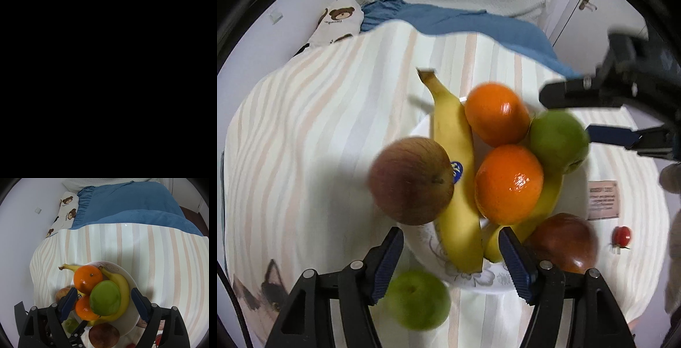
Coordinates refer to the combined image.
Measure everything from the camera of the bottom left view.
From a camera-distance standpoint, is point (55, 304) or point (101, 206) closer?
point (55, 304)

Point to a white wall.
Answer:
(19,230)

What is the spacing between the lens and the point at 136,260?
0.531 ft

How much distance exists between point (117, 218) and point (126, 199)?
67.6 cm

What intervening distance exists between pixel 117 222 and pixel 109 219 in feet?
0.08

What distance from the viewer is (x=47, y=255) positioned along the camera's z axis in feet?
0.86

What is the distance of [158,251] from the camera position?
0.462ft

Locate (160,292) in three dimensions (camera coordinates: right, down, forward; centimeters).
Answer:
(11.0, 5.0, 12.3)

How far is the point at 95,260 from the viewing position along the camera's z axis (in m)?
0.19

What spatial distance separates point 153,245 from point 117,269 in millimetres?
96

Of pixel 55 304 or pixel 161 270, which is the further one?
pixel 161 270

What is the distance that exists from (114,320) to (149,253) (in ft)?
0.54

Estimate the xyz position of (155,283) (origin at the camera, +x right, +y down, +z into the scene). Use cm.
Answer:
(10.0, 3.2, 13.3)

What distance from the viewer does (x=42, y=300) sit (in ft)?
0.81

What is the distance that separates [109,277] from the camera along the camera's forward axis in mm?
164

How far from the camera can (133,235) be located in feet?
0.55

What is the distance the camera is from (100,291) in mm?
112

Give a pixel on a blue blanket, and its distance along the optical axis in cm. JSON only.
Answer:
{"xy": [130, 204], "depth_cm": 53.5}

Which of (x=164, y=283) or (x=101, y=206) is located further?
(x=101, y=206)
